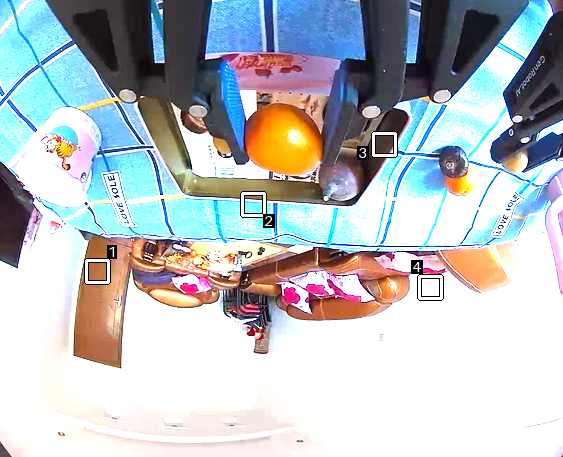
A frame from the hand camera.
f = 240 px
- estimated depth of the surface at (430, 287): 2.081 meters
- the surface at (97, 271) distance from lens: 3.208 meters
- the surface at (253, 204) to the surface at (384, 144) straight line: 0.181 meters
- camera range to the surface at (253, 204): 0.309 meters
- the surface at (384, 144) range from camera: 0.185 meters
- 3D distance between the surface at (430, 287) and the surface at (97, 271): 4.793 meters
